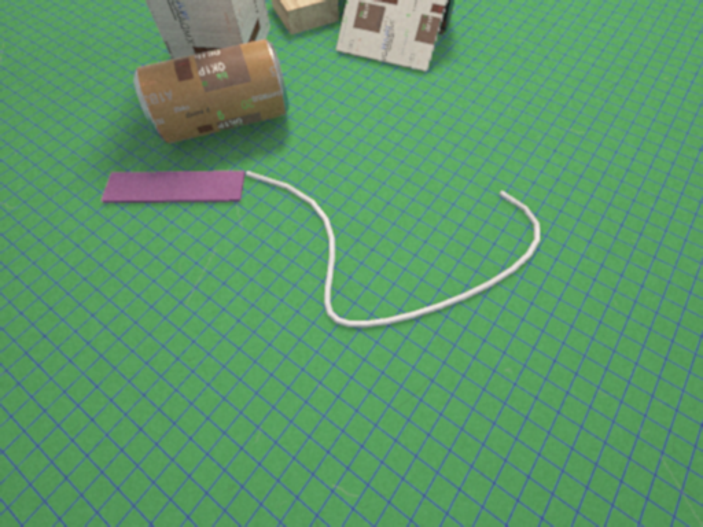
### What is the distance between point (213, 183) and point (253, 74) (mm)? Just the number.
100

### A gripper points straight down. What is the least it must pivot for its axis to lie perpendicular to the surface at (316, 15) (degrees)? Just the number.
90

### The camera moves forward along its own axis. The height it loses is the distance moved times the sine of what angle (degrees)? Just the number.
62

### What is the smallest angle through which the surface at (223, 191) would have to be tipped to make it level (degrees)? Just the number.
0

